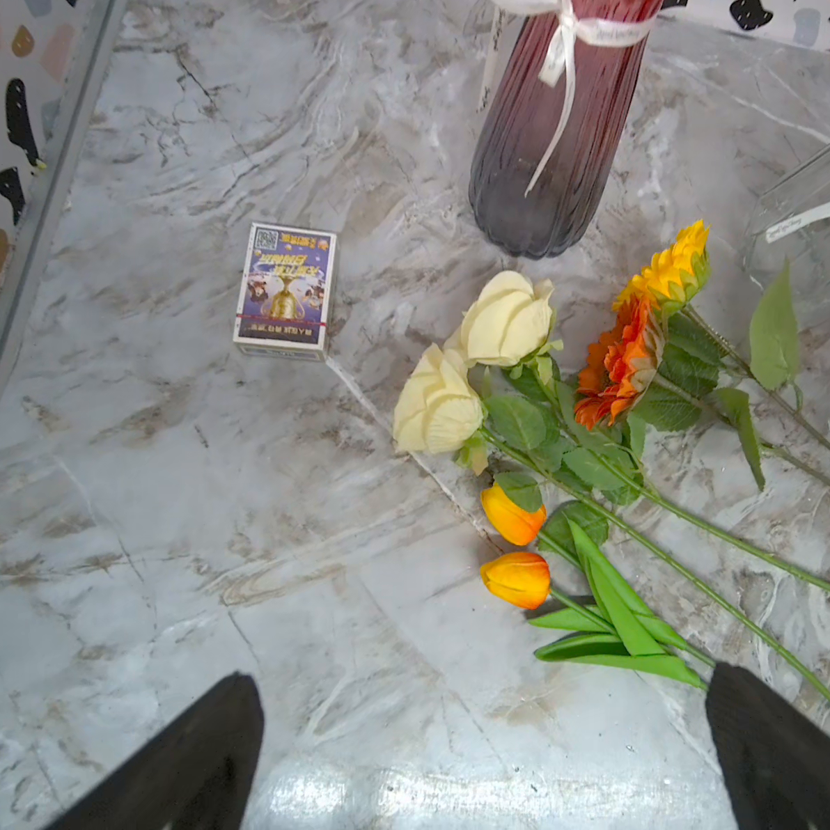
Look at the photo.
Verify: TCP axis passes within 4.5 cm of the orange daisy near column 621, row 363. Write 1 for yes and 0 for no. 0
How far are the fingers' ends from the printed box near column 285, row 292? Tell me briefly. Close to 31.0 cm.
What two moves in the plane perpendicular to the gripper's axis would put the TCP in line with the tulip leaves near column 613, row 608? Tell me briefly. Go 8.5 cm right and 15.2 cm down.
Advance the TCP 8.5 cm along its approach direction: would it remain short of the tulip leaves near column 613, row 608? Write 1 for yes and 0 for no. 1
